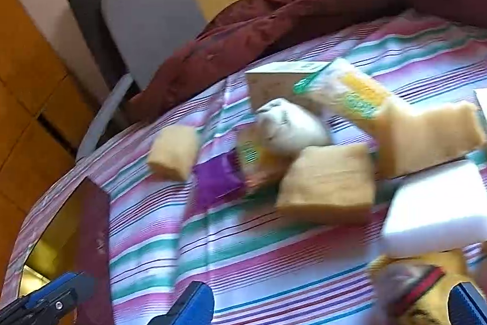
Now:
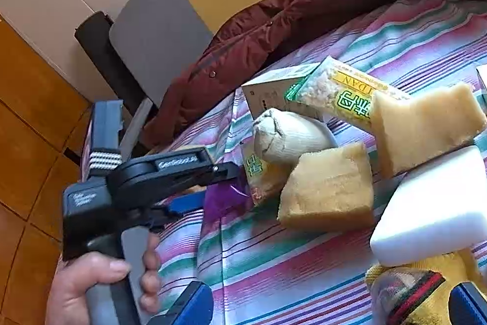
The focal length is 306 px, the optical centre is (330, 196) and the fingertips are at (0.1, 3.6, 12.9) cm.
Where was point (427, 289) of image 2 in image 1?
[432, 280]
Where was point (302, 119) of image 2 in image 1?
[307, 113]
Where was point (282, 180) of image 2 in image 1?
[279, 170]
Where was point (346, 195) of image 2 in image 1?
[347, 191]
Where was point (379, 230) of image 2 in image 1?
[390, 224]
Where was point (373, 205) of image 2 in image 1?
[373, 202]
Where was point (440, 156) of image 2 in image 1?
[439, 165]
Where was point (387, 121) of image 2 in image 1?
[396, 127]
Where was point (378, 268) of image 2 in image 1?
[384, 259]
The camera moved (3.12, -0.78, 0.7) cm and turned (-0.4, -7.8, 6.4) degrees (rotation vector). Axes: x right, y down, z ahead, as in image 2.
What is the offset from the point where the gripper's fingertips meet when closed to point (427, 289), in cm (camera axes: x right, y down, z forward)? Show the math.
In image 1: (432, 280)
Lens distortion: small
Corrected for the turn = (432, 280) rotated by (0.4, 7.8, -6.4) degrees = (490, 268)
Shift in x = 490 - 427 = 63 px
Pixels from centre = 490 - 330 = 160 px
Depth = (focal length × move right - pixels from centre × move ahead) / shift = (306 × 3.12 - 160 × 0.7) / 63 = (954.72 - 112) / 63 = 842.72 / 63 = 13.4 cm
Right of the camera ≈ 4.6 cm
Down from the camera ≈ 4.3 cm
Offset = (right, down, depth) - fingertips = (4.6, 4.3, 13.4) - (0.1, 3.6, 12.9) = (4.5, 0.7, 0.5) cm
Between the fingers? maybe
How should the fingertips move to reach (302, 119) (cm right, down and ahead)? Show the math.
In image 1: (307, 113)
Lens distortion: small
Corrected for the turn = (307, 113) rotated by (0.4, 7.8, -6.4) degrees = (339, 112)
Shift in x = 339 - 302 = 37 px
Pixels from centre = 339 - 330 = 9 px
Depth = (focal length × move right - pixels from centre × move ahead) / shift = (306 × 3.12 - 9 × 0.7) / 37 = (954.72 - 6.3) / 37 = 948.42 / 37 = 25.6 cm
Right of the camera ≈ -2.4 cm
Down from the camera ≈ -6.6 cm
Offset = (right, down, depth) - fingertips = (-2.4, -6.6, 25.6) - (0.1, 3.6, 12.9) = (-2.5, -10.2, 12.7) cm
Between the fingers? no
